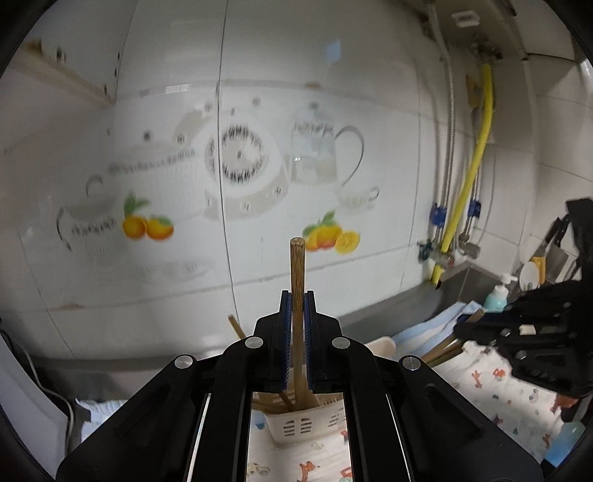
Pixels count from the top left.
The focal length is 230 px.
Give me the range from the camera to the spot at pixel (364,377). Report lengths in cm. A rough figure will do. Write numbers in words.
six centimetres
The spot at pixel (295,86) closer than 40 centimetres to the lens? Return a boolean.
true
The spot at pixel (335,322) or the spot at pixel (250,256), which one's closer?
the spot at pixel (335,322)
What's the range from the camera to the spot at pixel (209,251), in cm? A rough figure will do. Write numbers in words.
twenty-six centimetres
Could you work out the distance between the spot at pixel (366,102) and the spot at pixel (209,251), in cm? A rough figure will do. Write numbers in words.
thirty centimetres
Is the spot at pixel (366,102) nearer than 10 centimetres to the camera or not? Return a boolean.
false
